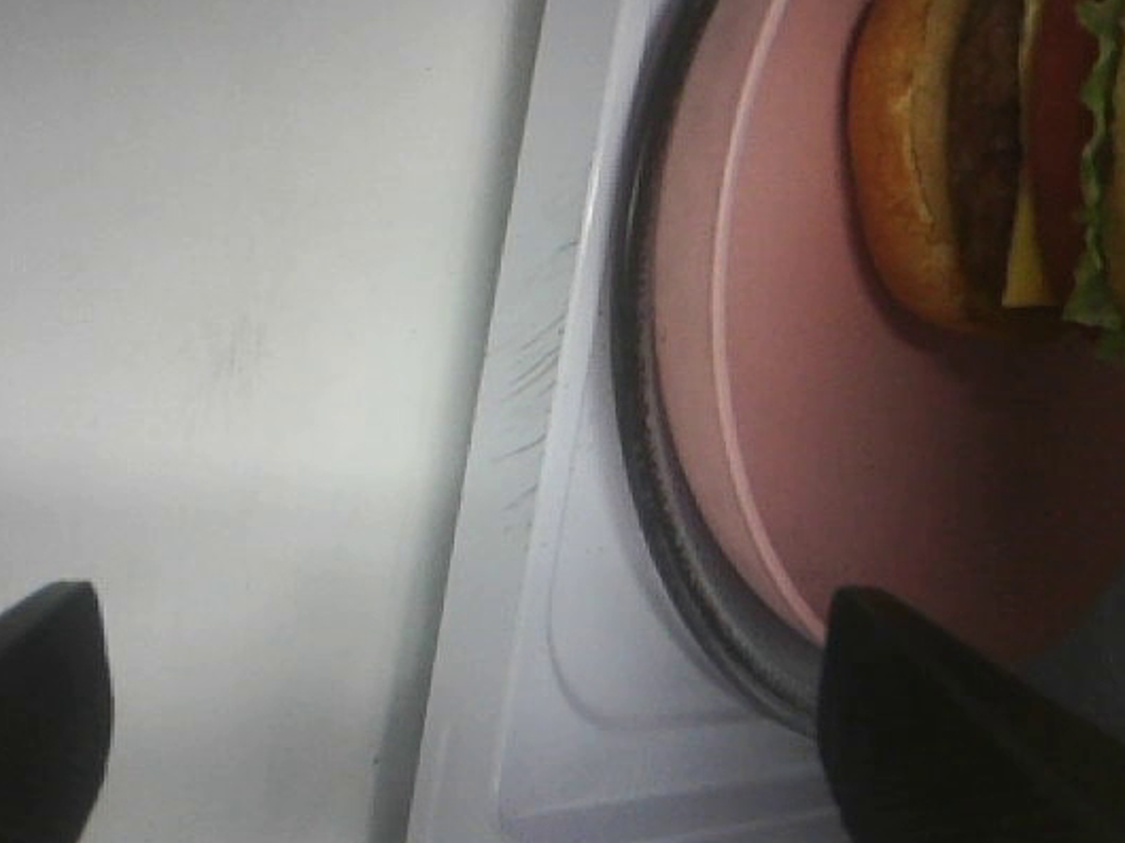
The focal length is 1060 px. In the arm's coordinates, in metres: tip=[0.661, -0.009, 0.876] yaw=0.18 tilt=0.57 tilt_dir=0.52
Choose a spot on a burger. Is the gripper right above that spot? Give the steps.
Burger: pixel (998, 64)
Going straight down, the gripper lands at: (147, 438)
Error right in the image ≈ 0.157 m
Error up in the image ≈ 0.079 m
Image right, in the arm's axes = (cos(yaw), sin(yaw)) = (cos(0.18), sin(0.18)) = (0.984, 0.179)
Image up, in the arm's axes = (-sin(yaw), cos(yaw)) = (-0.179, 0.984)
Move = error right * image right + error up * image up = 0.157 * (0.984, 0.179) + 0.079 * (-0.179, 0.984) = (0.140, 0.106) m
New position = tip + move = (0.661, -0.009) + (0.140, 0.106) = (0.801, 0.097) m
Distance to move = sqrt(0.140^2 + 0.106^2) = 0.176 m
Lined up (within 0.02 m)? 0.176 >= 0.02, so no
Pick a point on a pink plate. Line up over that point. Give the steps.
Pink plate: pixel (860, 444)
Going straight down, the gripper lands at: (147, 438)
Error right in the image ≈ 0.166 m
Error up in the image ≈ -0.011 m
Image right, in the arm's axes = (cos(yaw), sin(yaw)) = (cos(0.18), sin(0.18)) = (0.984, 0.179)
Image up, in the arm's axes = (-sin(yaw), cos(yaw)) = (-0.179, 0.984)
Move = error right * image right + error up * image up = 0.166 * (0.984, 0.179) + (-0.011) * (-0.179, 0.984) = (0.165, 0.019) m
New position = tip + move = (0.661, -0.009) + (0.165, 0.019) = (0.826, 0.010) m
Distance to move = sqrt(0.165^2 + 0.019^2) = 0.166 m
Lined up already (within 0.02 m)? 0.166 >= 0.02, so no
